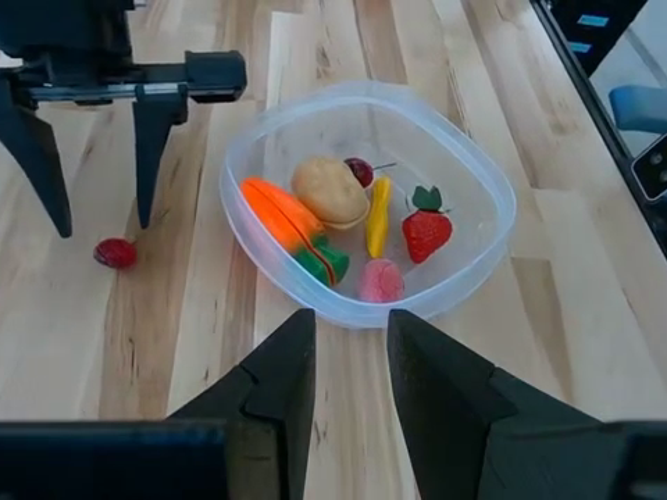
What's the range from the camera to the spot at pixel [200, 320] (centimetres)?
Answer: 27 cm
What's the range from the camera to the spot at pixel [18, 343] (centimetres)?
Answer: 24 cm
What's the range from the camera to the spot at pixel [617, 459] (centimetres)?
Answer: 4 cm
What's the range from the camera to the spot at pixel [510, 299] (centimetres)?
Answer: 32 cm
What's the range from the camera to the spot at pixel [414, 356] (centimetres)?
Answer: 9 cm
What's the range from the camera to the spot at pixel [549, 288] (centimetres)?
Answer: 33 cm
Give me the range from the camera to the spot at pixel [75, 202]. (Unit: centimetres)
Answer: 30 cm
